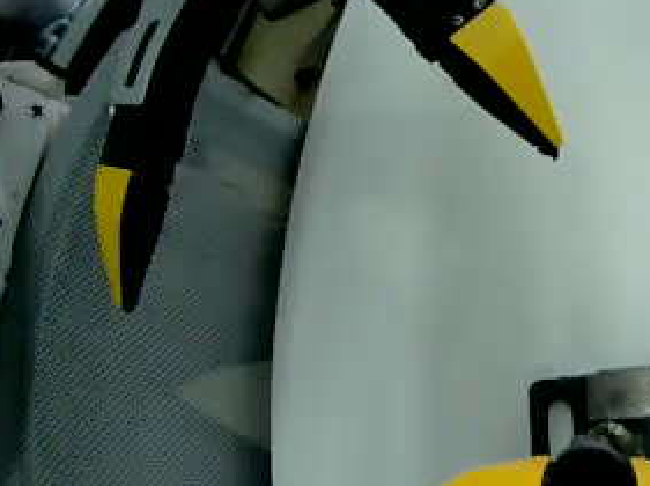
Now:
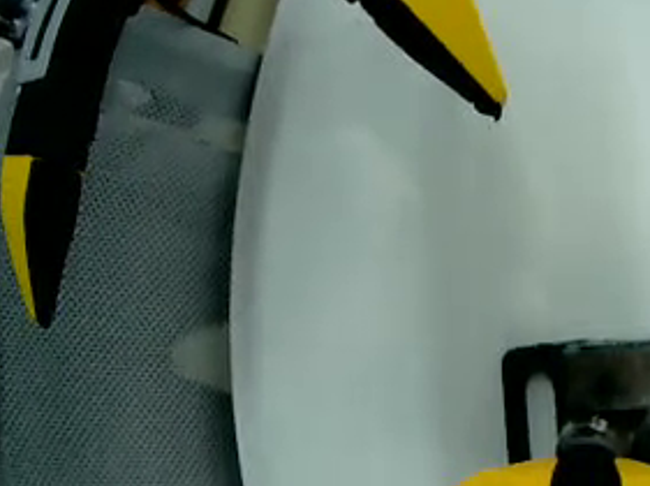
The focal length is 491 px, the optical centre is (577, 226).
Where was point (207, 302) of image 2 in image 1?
[243, 341]
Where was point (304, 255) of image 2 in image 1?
[344, 298]
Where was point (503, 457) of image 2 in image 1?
hidden
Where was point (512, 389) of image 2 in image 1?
[537, 415]
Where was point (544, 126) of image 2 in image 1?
[560, 196]
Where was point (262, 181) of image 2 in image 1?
[303, 231]
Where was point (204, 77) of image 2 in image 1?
[248, 131]
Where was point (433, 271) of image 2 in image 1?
[465, 315]
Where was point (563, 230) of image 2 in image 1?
[576, 282]
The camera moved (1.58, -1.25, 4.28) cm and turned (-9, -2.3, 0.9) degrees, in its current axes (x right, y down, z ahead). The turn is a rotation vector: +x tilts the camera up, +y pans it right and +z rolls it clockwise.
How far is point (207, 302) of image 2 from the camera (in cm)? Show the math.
Match in image 1: (243, 341)
Lens distortion: too large to triangulate
Depth ≈ 22.3 cm
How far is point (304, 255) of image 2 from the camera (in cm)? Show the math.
Match in image 1: (344, 298)
Lens distortion: too large to triangulate
Depth ≈ 21.8 cm
